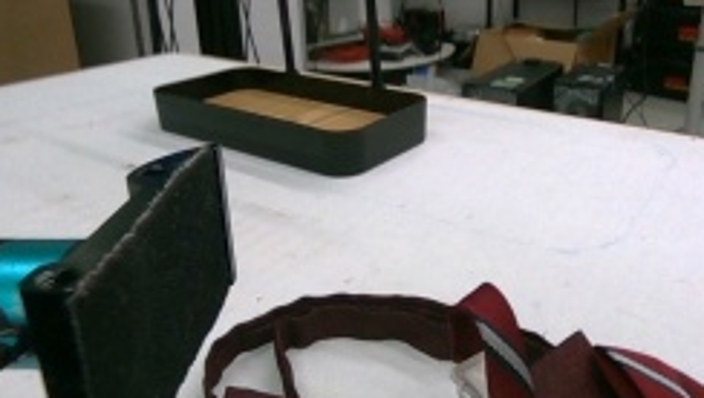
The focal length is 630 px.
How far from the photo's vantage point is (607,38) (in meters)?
2.584

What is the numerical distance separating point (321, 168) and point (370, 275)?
4.82 inches

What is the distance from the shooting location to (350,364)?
0.226 m

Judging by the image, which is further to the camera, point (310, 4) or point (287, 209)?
point (310, 4)

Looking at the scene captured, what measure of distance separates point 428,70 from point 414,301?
114.28 inches

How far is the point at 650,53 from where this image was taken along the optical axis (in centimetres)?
262.7

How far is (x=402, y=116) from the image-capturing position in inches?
15.69

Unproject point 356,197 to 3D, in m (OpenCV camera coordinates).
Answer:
(0.004, -0.001, 0.357)

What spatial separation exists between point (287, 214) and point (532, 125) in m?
0.210

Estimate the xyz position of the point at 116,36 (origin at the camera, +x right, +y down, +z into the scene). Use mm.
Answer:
(-842, -593, 2326)

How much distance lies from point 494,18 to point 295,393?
3.400 m

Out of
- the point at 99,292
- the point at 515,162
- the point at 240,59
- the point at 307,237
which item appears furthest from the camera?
the point at 240,59

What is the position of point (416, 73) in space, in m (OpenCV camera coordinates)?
(0.320, -0.610, 3.000)

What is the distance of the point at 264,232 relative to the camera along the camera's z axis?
12.77 inches

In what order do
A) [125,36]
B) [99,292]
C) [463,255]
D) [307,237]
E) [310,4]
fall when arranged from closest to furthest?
[99,292]
[463,255]
[307,237]
[125,36]
[310,4]

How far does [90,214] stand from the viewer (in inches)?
14.04

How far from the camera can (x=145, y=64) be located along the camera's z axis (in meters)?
0.707

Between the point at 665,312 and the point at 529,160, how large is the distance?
0.558ft

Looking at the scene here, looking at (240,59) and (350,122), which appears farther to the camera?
(240,59)

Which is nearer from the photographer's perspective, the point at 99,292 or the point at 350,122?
the point at 99,292

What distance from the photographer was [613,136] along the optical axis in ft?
1.382

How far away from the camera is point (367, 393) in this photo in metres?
0.212

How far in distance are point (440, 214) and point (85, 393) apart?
0.274m
